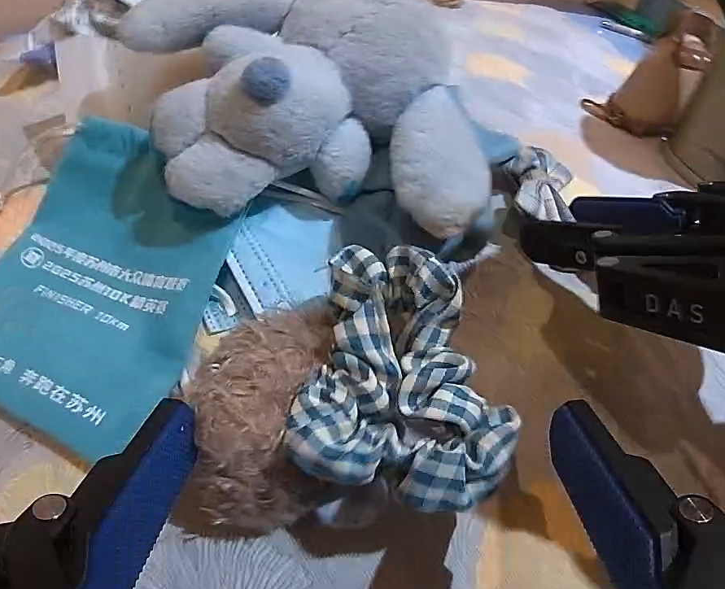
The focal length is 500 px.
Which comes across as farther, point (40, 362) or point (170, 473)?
point (40, 362)

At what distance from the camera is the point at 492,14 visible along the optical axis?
43.0 cm

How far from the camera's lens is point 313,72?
0.161 m

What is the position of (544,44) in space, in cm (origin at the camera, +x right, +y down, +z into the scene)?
(17.2, -23.4, 40.6)

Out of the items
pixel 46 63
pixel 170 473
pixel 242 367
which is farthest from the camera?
pixel 46 63

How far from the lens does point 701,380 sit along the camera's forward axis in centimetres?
18.7

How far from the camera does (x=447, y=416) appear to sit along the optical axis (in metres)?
0.112

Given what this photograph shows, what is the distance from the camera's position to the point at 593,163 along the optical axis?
0.922 feet

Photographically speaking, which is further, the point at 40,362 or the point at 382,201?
the point at 382,201

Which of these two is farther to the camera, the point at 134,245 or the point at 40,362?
the point at 134,245

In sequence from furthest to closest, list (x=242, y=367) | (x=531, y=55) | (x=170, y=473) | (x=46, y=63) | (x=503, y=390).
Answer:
1. (x=531, y=55)
2. (x=46, y=63)
3. (x=503, y=390)
4. (x=242, y=367)
5. (x=170, y=473)

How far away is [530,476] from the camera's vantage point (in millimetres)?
151

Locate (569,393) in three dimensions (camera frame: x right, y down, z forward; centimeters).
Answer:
(7.7, 3.8, 17.3)

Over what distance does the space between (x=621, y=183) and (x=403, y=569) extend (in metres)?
0.254

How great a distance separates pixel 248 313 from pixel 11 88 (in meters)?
0.239

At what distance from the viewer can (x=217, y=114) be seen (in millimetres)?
155

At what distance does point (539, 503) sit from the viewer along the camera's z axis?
5.70 inches

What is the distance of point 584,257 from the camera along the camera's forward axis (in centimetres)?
16.5

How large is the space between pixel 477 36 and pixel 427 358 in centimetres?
35.9

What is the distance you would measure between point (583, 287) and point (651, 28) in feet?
2.079

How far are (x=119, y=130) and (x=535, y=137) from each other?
0.236 m

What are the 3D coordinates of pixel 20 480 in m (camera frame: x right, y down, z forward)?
(-0.104, 0.058, 0.119)
